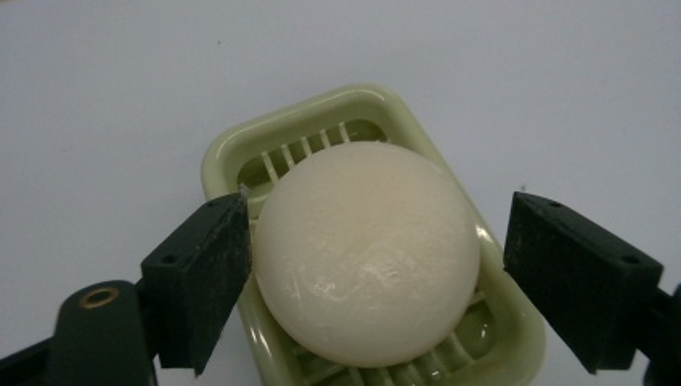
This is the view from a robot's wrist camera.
(1) From the viewpoint of this shot, is the spot at (513, 97) under 3 in away?
Solution: No.
(2) For this image, determine the depth of the spot at (31, 52).
Solution: 8.0 in.
(3) camera-to-spot at (363, 50) minus camera-to-spot at (150, 283)?
Solution: 5.1 in.
(4) The spot at (367, 114) is it farther from camera than the spot at (651, 60)?
Solution: No.
(5) What's the depth of the spot at (526, 287) in this frame?
Solution: 3.4 in.
(6) Could you work out the distance between the spot at (150, 283) and the spot at (513, 97)?
Solution: 7.1 in.
(7) Compute the norm of the vector from the spot at (31, 52) to the spot at (367, 114).
Solution: 8.1 in.
